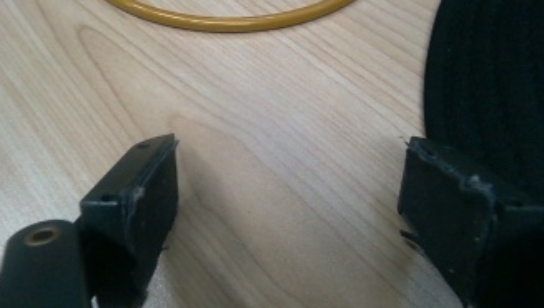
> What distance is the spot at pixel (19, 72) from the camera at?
around 128 mm
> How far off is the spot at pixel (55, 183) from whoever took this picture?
around 108 mm
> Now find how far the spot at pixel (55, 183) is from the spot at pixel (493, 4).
around 167 mm
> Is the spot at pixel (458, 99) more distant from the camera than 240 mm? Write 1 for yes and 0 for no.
0
